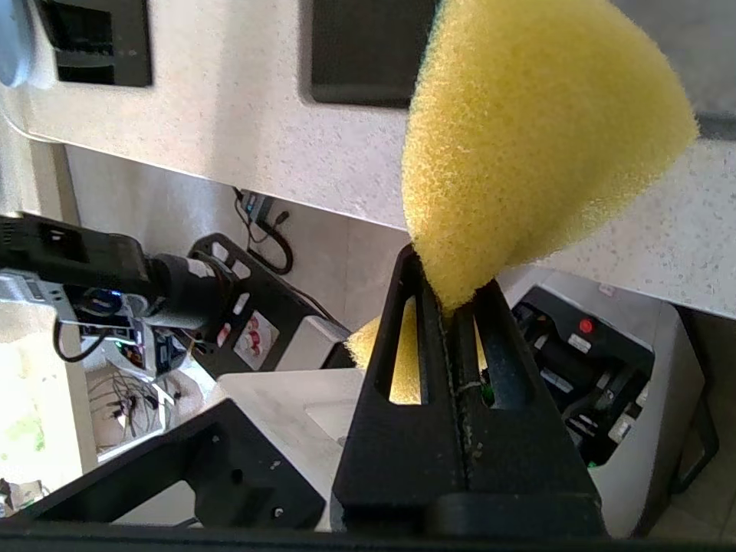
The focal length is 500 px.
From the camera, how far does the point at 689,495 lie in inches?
42.73

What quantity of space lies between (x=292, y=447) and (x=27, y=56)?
0.957 meters

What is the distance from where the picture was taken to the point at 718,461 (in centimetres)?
103.9

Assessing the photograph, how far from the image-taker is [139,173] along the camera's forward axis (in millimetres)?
2478

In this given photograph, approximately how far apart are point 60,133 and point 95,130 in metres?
0.145

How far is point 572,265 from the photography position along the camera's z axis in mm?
341

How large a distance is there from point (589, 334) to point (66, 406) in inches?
49.25

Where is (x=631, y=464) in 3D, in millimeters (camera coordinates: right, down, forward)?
(527, 378, 950)

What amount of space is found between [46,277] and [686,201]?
1.667ft

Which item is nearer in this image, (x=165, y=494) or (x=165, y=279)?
(x=165, y=494)

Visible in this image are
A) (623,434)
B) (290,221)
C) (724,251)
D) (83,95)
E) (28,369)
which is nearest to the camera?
(724,251)

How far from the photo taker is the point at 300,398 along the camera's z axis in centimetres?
35.1

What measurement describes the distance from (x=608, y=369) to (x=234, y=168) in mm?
848

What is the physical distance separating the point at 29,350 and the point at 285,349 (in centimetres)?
112.3

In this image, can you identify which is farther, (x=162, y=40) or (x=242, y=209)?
(x=242, y=209)

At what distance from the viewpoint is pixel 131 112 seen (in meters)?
0.706

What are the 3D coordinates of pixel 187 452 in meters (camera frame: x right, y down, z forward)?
(-0.102, 0.100, 0.284)

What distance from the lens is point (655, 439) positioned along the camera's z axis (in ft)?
3.008

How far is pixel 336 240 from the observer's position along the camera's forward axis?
1731 millimetres

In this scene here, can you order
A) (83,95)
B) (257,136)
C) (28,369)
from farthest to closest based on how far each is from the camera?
(28,369) → (83,95) → (257,136)

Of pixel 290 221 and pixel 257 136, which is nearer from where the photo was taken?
pixel 257 136

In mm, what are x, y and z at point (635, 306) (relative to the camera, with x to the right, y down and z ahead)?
(515, 58, 916)

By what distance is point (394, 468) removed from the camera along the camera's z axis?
7.5 cm
